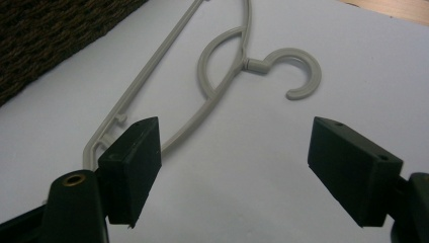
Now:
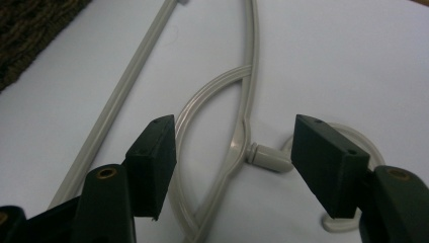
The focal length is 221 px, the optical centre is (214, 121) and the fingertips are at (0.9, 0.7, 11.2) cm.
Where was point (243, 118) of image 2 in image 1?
[242, 47]
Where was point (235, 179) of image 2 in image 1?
[236, 77]
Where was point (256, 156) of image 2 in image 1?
[249, 63]
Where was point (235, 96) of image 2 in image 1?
[237, 42]
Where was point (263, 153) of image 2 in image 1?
[253, 61]
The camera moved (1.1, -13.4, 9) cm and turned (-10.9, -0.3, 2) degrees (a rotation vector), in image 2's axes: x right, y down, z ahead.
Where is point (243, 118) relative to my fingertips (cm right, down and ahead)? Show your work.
Same point in image 1: (242, 47)
Lens distortion: small
With the camera's turn undone = (242, 47) rotated by (10.9, 0.3, -2) degrees = (242, -5)
Disparity in y = -5 - 118 = -123 px
Pixels from centre = -5 - 121 = -126 px
Depth = (focal length · move down - pixels from centre · move ahead) / disparity = (221 · (-13.4) - (-126) · 9) / (-123) = (-2961.4 - (-1134)) / (-123) = -1827.4 / (-123) = 14.9 cm
Right of the camera = (x - centre x) · depth / focal length = (243 - 214) · 14.9 / 221 = 2.0 cm
Down from the camera = (y - centre y) · depth / focal length = (118 - 121) · 14.9 / 221 = -0.2 cm
Offset = (right, down, depth) - fingertips = (2.0, -0.2, 14.9) - (0.9, 0.7, 11.2) = (1.1, -0.9, 3.7) cm
Is that point where the fingertips would close? no
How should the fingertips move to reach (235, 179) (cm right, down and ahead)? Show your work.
Same point in image 1: (236, 77)
Lens distortion: small
With the camera's turn undone = (236, 77) rotated by (10.9, 0.3, -2) degrees = (236, 30)
Disparity in y = 30 - 179 = -149 px
Pixels from centre = 30 - 121 = -91 px
Depth = (focal length · move down - pixels from centre · move ahead) / disparity = (221 · (-13.4) - (-91) · 9) / (-149) = (-2961.4 - (-819)) / (-149) = -2142.4 / (-149) = 14.4 cm
Right of the camera = (x - centre x) · depth / focal length = (235 - 214) · 14.4 / 221 = 1.4 cm
Down from the camera = (y - centre y) · depth / focal length = (179 - 121) · 14.4 / 221 = 3.8 cm
Offset = (right, down, depth) - fingertips = (1.4, 3.8, 14.4) - (0.9, 0.7, 11.2) = (0.5, 3.1, 3.2) cm
Is that point where the fingertips would close? no
